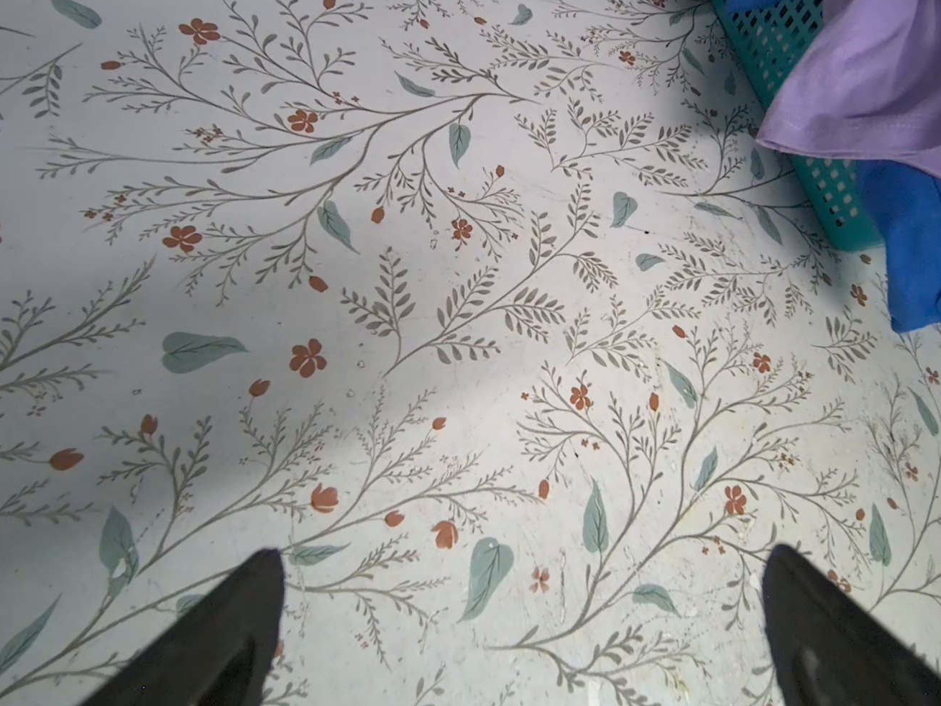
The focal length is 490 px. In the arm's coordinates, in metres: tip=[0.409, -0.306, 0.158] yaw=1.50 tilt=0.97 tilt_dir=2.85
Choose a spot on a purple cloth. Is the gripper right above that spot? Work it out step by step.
Purple cloth: at (925, 72)
Spot straight below the gripper: (417, 572)
Offset right in the picture ≈ 0.266 m
Offset up in the picture ≈ 0.250 m
Picture right, in the arm's axes = (cos(yaw), sin(yaw)) = (cos(1.50), sin(1.50)) = (0.071, 0.997)
Picture up, in the arm's axes = (-sin(yaw), cos(yaw)) = (-0.997, 0.071)
Move = offset right × picture right + offset up × picture up = 0.266 × (0.071, 0.997) + 0.250 × (-0.997, 0.071) = (-0.230, 0.283) m
Target = tip + move = (0.409, -0.306) + (-0.230, 0.283) = (0.179, -0.023) m
Distance to move = √((-0.230)² + 0.283²) = 0.365 m
Lined up (within 0.02 m)? 0.365 ≥ 0.02, so no
